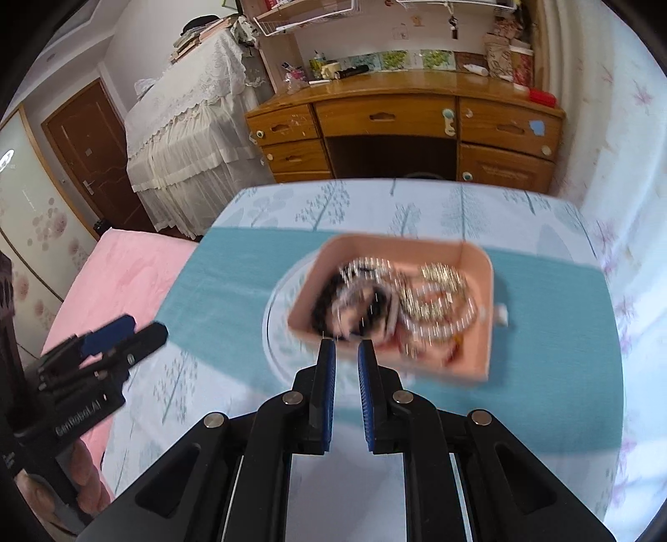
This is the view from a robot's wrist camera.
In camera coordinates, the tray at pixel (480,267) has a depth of 19 cm.
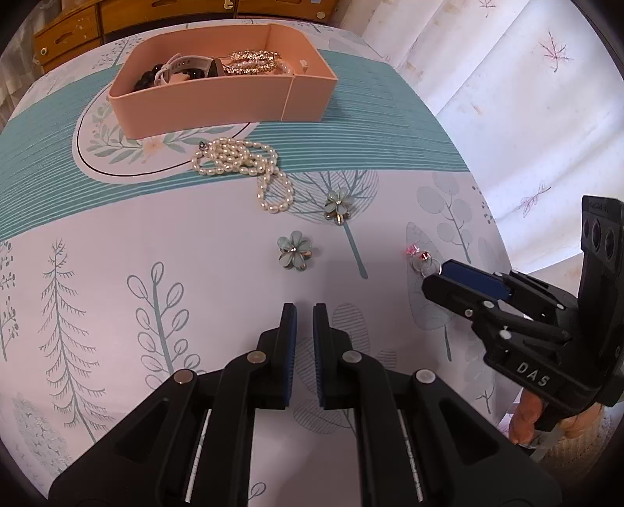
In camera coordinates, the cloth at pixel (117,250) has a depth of 12 cm.
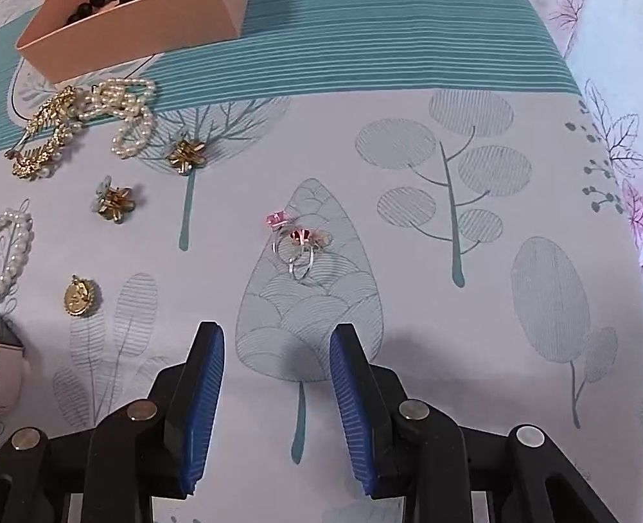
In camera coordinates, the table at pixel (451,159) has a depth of 17 cm.
